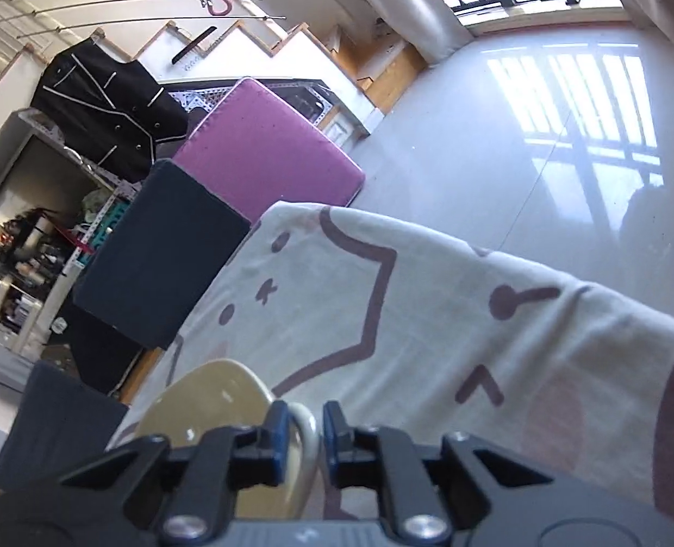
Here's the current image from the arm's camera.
Which one's nearer, the spot at (608, 445) or the spot at (55, 277)?

The spot at (608, 445)

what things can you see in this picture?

a pale yellow bowl, a white cloth with cartoon faces, pink and dark padded panels, a black garment, stairs, cluttered shelves and curtains.

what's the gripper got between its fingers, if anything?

the rim of a pale yellow bowl

Of the spot at (300, 67) and the spot at (193, 17), which is a longer way from the camera?

The spot at (300, 67)

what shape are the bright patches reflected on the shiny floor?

long, narrow stripes

What's nearer the camera in this picture, the pink cushion located at (267, 145) or the spot at (330, 359)?

The spot at (330, 359)

